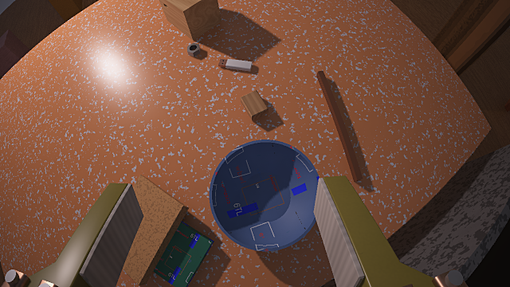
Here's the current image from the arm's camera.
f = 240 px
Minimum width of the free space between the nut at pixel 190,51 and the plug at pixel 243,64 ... 40 mm
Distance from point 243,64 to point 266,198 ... 194 mm
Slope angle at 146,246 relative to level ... 12 degrees
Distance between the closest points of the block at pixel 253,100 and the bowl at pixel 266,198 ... 45 mm
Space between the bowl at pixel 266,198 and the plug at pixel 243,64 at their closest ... 124 mm
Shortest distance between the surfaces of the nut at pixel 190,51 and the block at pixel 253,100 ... 115 mm
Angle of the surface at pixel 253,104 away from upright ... 90 degrees
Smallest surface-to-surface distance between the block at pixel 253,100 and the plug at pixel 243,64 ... 40 mm
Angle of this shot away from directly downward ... 18 degrees
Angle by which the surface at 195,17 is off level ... 90 degrees
